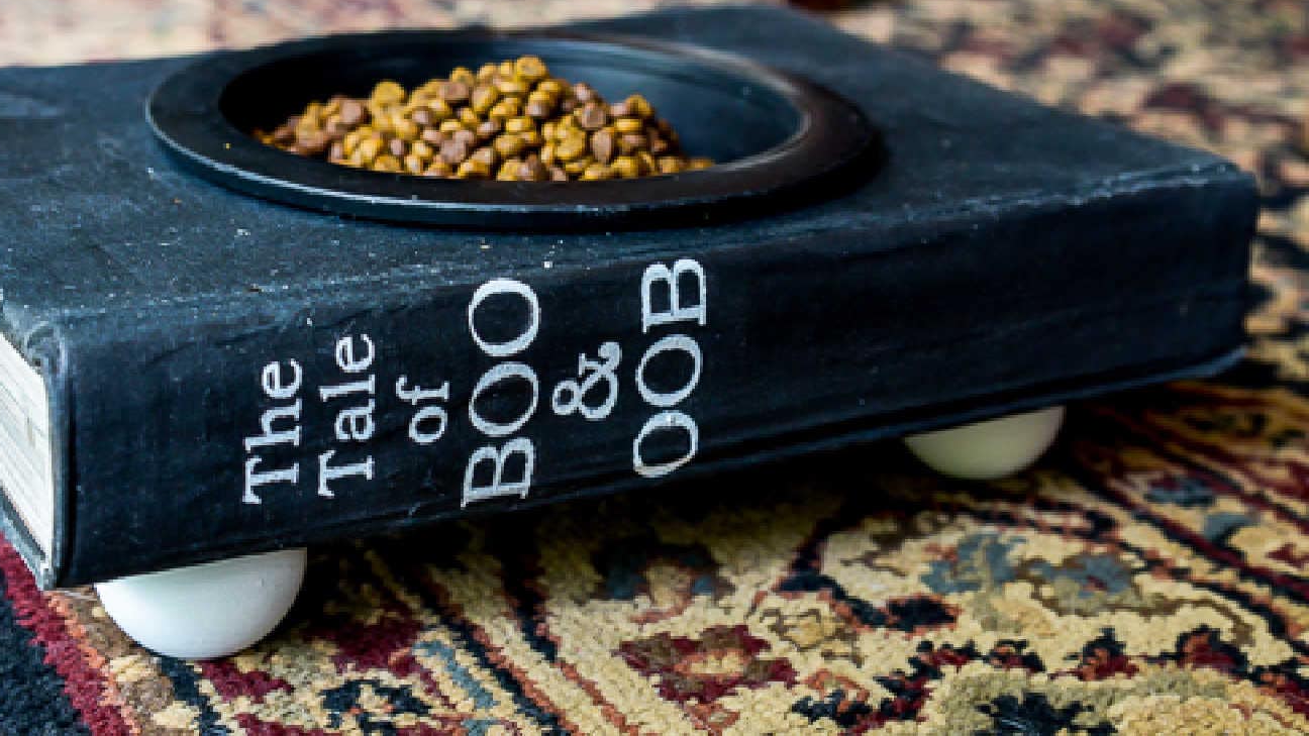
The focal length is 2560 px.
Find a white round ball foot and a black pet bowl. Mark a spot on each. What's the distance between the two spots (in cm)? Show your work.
White round ball foot: pixel (206, 604), depth ≈ 52.3 cm
Black pet bowl: pixel (678, 82), depth ≈ 64.5 cm
Offset across the image ≈ 15.7 cm
Depth offset = 64.5 − 52.3 = 12.2 cm
Distance = √(offset across the image² + depth offset²) = √(15.7² + 12.2²) = 19.9 cm
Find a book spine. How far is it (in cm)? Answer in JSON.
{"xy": [592, 375], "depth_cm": 52.9}
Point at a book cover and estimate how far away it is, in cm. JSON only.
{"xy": [529, 327], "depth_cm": 51.7}
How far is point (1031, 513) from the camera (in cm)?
61.0
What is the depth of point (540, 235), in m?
0.53
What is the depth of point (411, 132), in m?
0.59
